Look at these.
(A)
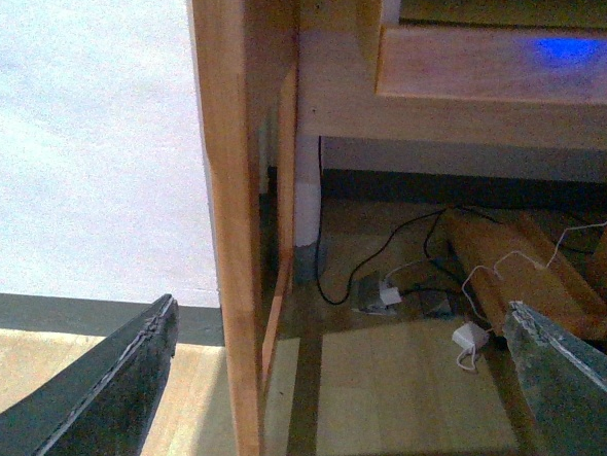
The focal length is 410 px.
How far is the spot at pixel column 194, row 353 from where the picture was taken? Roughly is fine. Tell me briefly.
Its depth is about 93 centimeters.
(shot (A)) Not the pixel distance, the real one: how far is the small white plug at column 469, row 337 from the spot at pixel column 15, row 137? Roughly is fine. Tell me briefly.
They're about 97 centimeters apart.
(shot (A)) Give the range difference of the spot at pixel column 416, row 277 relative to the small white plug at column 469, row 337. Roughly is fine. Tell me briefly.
About 20 centimeters.
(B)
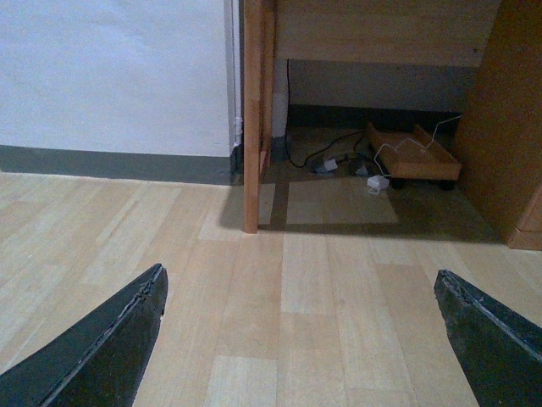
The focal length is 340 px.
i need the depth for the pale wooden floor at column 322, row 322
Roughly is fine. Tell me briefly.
72 centimeters from the camera.
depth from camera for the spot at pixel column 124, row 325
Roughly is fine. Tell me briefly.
About 8 centimeters.
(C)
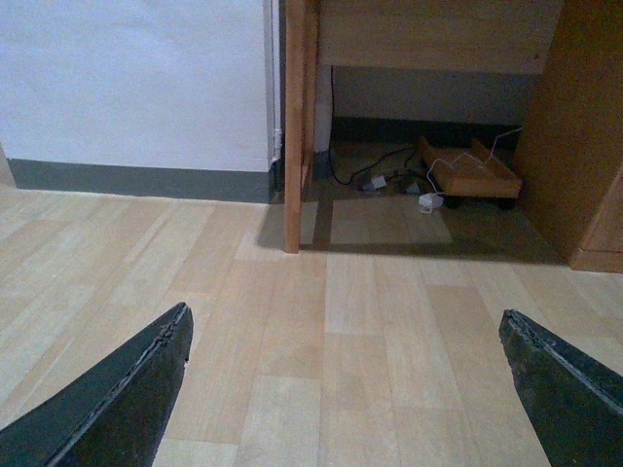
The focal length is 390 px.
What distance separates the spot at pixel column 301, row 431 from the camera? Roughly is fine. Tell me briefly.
Roughly 61 centimeters from the viewpoint.
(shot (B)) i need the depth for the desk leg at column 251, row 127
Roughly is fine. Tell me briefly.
I'd say 82 centimeters.
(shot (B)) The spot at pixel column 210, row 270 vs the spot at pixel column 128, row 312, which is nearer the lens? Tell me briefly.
The spot at pixel column 128, row 312, I think.
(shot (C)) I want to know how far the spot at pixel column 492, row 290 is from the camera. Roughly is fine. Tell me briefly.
Roughly 93 centimeters from the viewpoint.
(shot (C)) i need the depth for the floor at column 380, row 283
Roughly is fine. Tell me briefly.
Depth: 94 centimeters.
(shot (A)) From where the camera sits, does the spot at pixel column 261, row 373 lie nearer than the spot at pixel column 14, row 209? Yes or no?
yes
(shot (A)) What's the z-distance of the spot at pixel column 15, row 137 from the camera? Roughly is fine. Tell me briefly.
66 centimeters, roughly.
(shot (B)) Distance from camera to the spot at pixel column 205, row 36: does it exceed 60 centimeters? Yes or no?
yes
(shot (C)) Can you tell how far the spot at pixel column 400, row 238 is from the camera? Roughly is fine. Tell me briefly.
112 centimeters or so.
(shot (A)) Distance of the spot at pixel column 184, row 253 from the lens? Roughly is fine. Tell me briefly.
76 centimeters from the camera.
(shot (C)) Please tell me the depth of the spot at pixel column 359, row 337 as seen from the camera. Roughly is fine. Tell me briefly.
Estimated at 79 centimeters.
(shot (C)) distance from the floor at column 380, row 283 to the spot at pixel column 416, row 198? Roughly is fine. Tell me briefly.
Just about 53 centimeters.
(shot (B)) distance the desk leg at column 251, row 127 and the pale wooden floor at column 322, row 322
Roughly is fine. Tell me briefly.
48 centimeters
